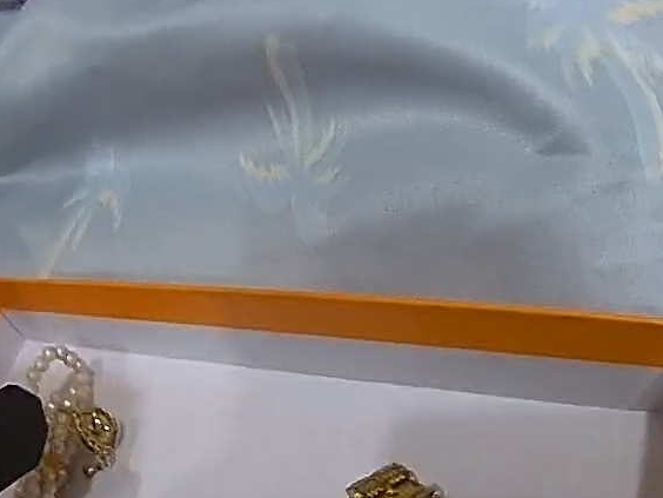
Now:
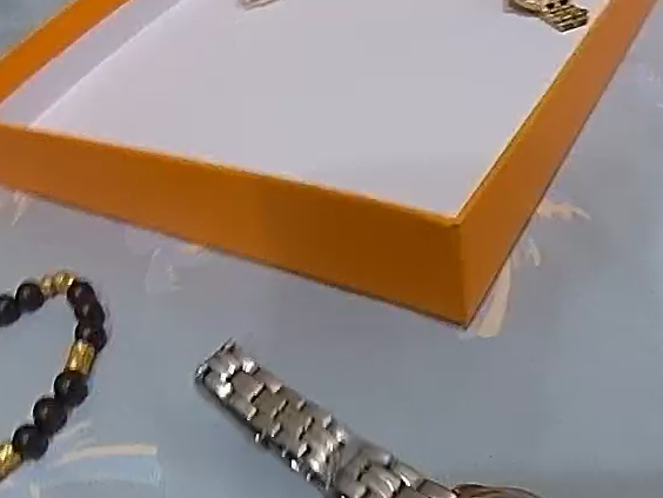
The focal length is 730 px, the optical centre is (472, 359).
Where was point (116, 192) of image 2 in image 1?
out of view
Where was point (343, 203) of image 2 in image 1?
out of view
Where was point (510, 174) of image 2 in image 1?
out of view
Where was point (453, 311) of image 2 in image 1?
out of view
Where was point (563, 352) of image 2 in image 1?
out of view
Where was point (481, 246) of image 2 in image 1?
out of view
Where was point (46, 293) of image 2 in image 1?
out of view
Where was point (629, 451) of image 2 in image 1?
out of view
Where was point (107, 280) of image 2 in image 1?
out of view
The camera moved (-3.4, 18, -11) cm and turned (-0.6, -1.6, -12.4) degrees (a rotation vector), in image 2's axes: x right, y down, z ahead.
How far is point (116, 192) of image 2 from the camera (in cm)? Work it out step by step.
Match in image 1: out of view, so can't triangulate
Depth by eye ~ 17.9 cm
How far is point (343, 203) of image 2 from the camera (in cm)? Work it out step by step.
Match in image 1: out of view, so can't triangulate
Depth by eye ~ 14.3 cm
